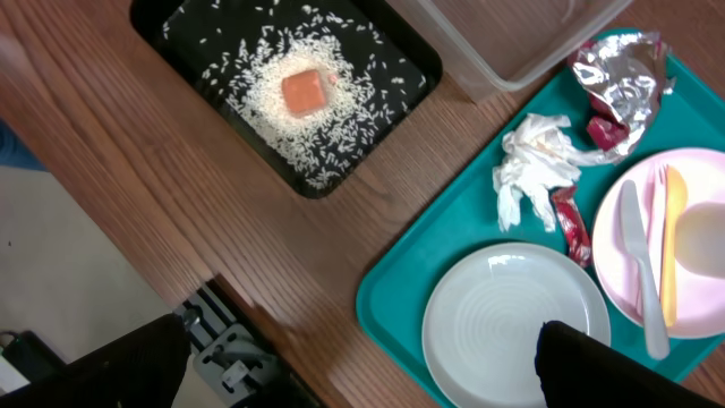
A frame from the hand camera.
Suppose the robot spins its wrist half a turn around the camera's viewing axis. Would the white cup then appear left or right of the orange cube at column 303, row 92?
=> Left
Which way should the white cup slide to reach the farther side edge of the photo, right or left?
=> Left
